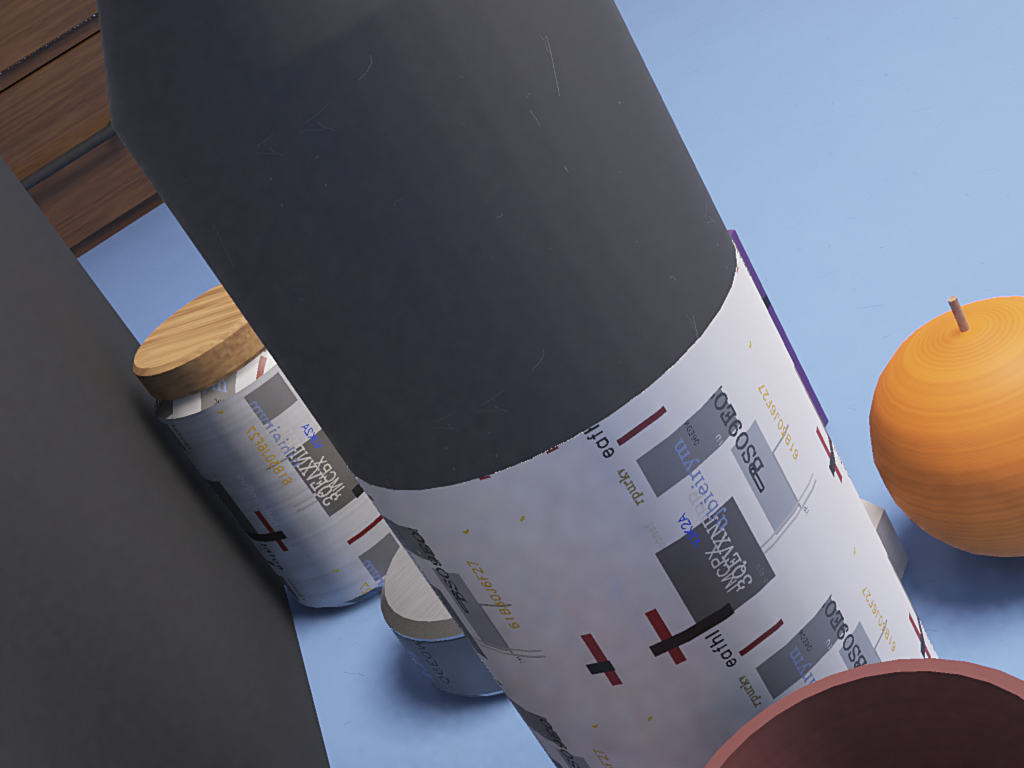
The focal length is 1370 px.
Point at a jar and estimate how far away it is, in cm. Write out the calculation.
Pixel: (264, 453)
Endpoints: (168, 319), (362, 599)
Size in pixels = sqrt((362 - 168)^2 + (599 - 319)^2) = 341 px
Actual size: about 13.2 cm
Distance = focal length * actual size / size in pixels = 1370 * 13.2 / 341 = 53.0 cm
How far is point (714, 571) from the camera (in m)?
0.249
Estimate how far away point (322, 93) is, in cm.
20.4
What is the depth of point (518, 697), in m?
0.279
